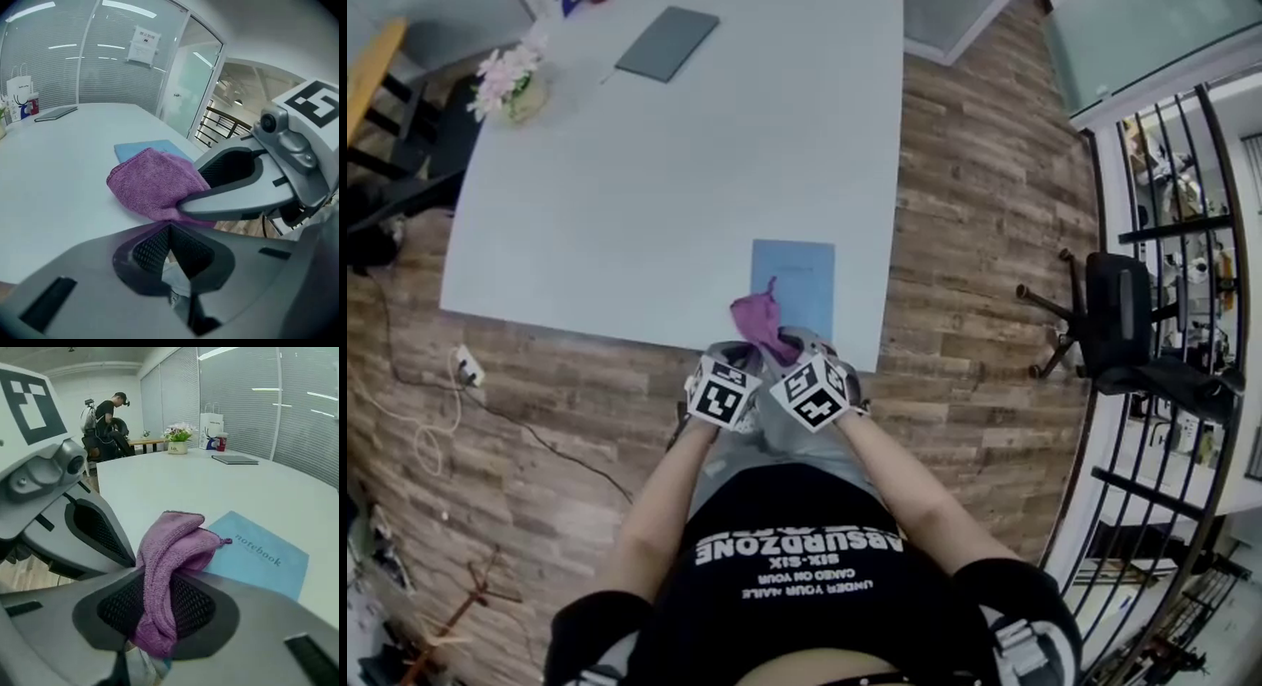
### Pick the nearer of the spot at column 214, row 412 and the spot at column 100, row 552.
The spot at column 100, row 552.

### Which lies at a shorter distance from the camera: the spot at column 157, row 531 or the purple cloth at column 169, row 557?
The purple cloth at column 169, row 557.

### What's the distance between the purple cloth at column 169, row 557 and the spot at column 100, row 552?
0.056 meters.

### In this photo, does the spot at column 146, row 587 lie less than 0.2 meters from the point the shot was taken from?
Yes.

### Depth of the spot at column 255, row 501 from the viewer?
0.262 meters.

